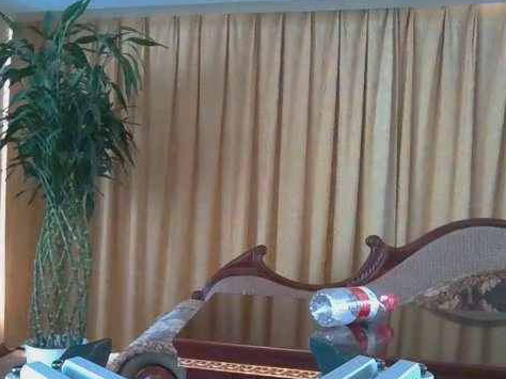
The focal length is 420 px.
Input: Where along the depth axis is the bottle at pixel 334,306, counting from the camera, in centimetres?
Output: The depth is 69.3 cm.
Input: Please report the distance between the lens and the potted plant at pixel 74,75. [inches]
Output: About 81.4 in.
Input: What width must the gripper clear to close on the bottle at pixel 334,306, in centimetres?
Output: About 6.0 cm, judging by the image.
